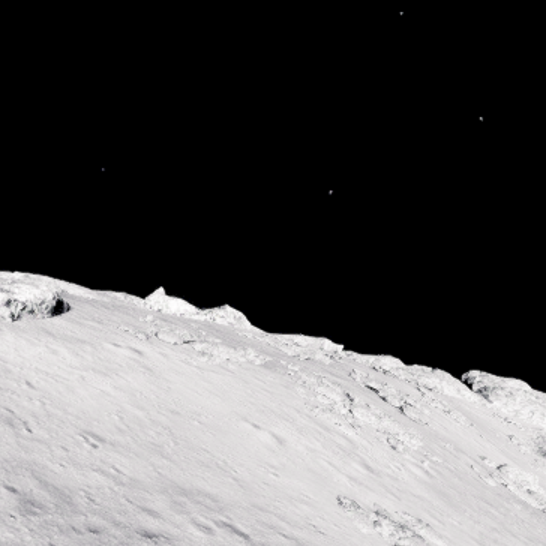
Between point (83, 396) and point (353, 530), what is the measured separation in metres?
10.8

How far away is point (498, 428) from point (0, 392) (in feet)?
174

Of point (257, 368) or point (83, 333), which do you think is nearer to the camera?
point (83, 333)

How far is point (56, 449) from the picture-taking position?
12.3m

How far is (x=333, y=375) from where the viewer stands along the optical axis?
36305 mm

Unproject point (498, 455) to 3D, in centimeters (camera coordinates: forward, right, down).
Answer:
(3986, 1868, 1553)

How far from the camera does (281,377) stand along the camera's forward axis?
29443 mm

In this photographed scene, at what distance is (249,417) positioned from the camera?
21.5 meters

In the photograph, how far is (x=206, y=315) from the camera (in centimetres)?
4368

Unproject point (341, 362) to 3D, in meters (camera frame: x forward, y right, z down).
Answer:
(42.44, 5.91, 8.29)

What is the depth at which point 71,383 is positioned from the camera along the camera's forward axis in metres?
17.8

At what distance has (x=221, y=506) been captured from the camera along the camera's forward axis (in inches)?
515

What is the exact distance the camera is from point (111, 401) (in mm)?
17541

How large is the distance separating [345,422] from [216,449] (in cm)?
1083

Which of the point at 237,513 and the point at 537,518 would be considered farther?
the point at 537,518

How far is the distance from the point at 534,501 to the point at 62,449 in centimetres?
2792

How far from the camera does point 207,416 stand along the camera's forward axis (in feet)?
64.6

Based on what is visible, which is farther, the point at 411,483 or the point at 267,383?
the point at 267,383

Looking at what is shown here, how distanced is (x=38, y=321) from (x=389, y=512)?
18855 mm

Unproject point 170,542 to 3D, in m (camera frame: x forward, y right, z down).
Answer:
(10.16, -2.40, 6.33)

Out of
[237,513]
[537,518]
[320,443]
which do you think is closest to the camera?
[237,513]

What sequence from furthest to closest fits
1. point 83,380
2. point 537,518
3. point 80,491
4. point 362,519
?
point 537,518 → point 83,380 → point 362,519 → point 80,491

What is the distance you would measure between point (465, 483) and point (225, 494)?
16818 mm
